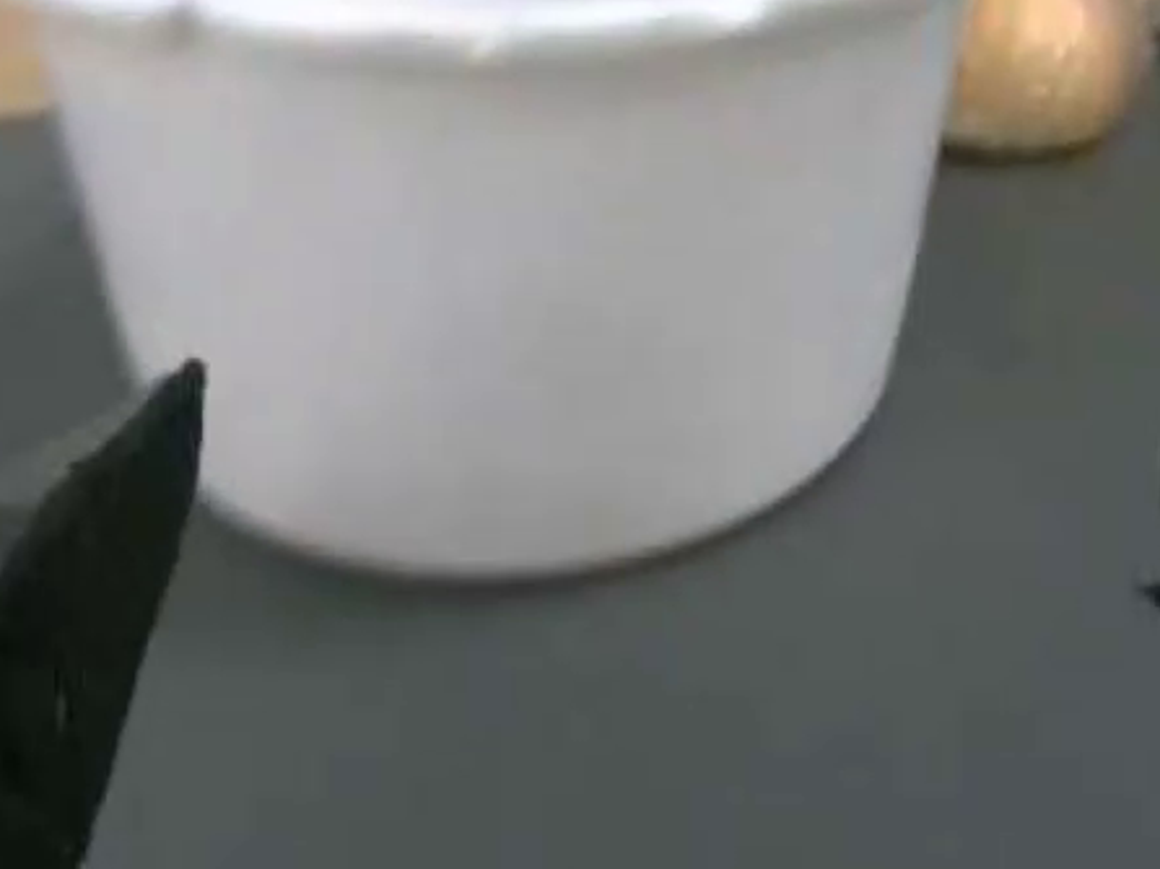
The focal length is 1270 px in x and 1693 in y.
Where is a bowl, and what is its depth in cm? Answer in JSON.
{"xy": [509, 154], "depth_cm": 20.9}
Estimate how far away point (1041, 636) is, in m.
0.24
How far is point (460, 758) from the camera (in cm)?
22.3
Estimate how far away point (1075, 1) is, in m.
0.41
